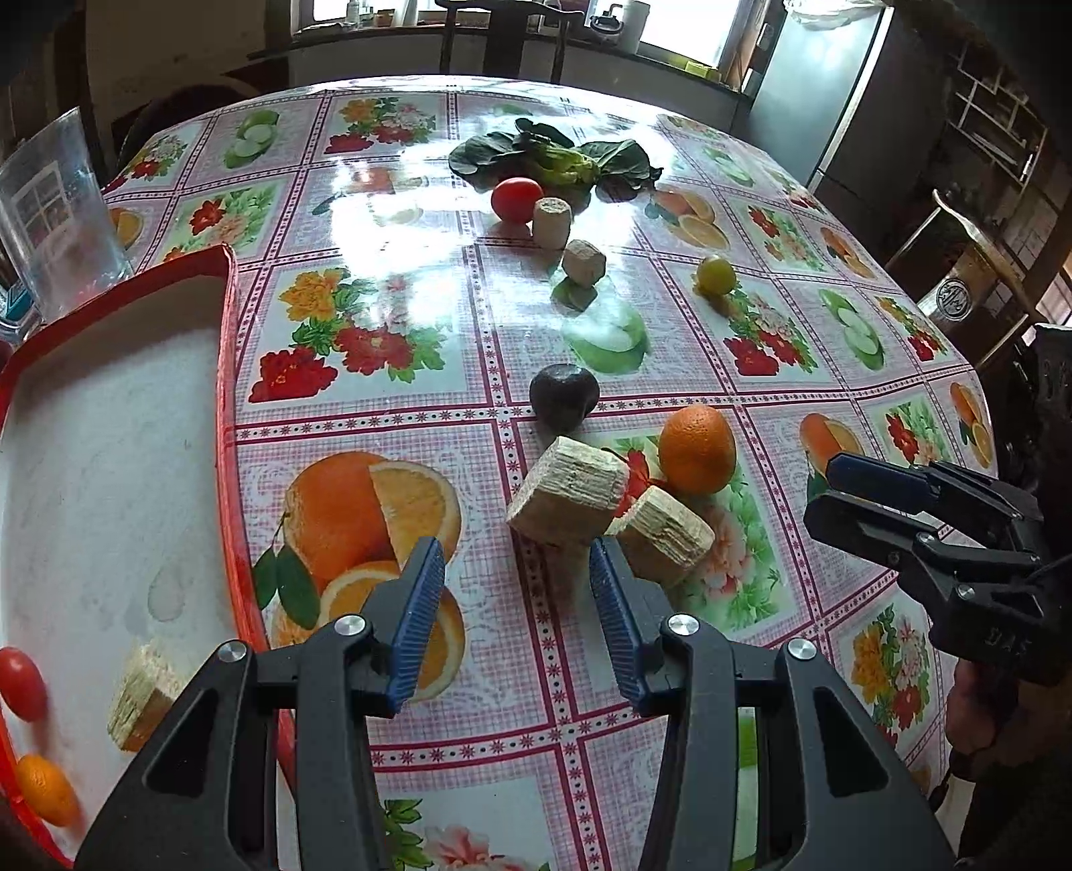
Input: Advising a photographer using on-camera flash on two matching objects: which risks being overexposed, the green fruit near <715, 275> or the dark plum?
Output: The dark plum
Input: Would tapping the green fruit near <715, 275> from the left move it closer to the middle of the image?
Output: No
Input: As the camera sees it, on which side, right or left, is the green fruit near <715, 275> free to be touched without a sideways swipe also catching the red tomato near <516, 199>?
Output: Right
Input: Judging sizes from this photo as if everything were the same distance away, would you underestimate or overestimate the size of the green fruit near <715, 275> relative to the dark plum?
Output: Underestimate
